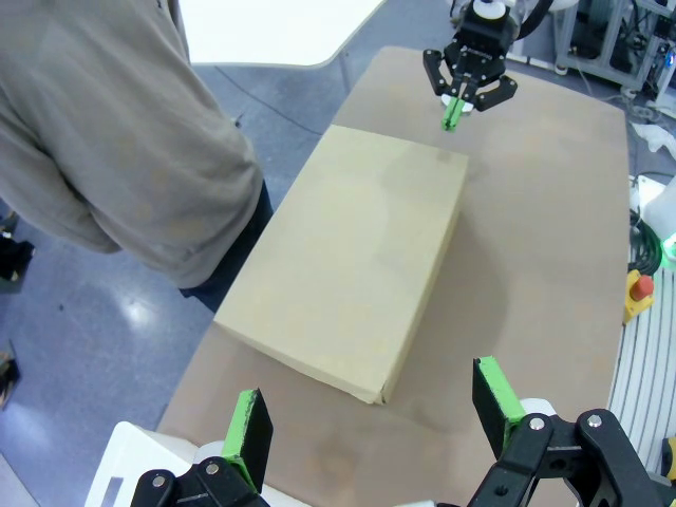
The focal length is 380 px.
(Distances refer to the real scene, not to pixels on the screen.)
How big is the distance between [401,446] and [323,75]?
217.9 cm

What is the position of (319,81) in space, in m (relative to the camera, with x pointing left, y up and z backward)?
(0.111, 1.061, -2.127)

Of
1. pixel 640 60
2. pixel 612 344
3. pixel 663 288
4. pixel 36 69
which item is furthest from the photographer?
pixel 640 60

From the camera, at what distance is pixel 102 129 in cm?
45.3

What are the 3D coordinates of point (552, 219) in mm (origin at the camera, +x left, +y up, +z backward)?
(-354, 66, -562)

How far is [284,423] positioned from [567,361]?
0.41 m

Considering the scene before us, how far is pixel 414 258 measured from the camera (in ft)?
1.44

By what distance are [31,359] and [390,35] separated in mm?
3037

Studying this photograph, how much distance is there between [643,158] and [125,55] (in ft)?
7.49

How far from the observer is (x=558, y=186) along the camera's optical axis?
58.9 centimetres

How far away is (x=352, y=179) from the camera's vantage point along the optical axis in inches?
19.85

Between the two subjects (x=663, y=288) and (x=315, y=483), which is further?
(x=663, y=288)

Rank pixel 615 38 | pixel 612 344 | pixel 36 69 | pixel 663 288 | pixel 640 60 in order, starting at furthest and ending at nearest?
pixel 640 60
pixel 615 38
pixel 663 288
pixel 612 344
pixel 36 69

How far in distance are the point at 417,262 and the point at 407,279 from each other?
2.5 centimetres

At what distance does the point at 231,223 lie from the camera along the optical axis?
2.400 ft

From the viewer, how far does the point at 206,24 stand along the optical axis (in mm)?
1069

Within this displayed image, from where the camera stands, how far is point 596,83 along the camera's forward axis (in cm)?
182.2

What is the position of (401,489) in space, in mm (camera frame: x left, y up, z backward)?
(-82, -295, -426)

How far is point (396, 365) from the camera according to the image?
0.41 meters

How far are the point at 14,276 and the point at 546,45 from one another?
3901 mm

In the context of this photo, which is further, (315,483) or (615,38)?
(615,38)

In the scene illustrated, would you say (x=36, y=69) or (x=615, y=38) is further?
(x=615, y=38)

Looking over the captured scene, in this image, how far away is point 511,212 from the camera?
0.58 m
